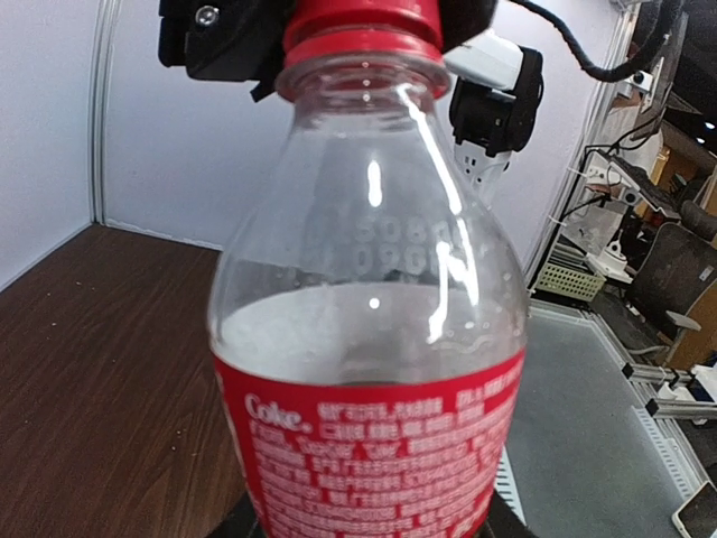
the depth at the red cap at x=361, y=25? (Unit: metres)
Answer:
The camera is 0.058 metres from the red cap at x=361, y=25.
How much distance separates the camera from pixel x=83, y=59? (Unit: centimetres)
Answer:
51.9 centimetres, roughly.
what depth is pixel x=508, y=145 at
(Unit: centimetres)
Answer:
Roughly 39.7 centimetres from the viewpoint.
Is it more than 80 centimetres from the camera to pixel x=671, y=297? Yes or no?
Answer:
yes
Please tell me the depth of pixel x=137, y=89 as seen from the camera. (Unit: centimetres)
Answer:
It's about 61.2 centimetres away.
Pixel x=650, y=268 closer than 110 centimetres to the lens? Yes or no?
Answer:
no
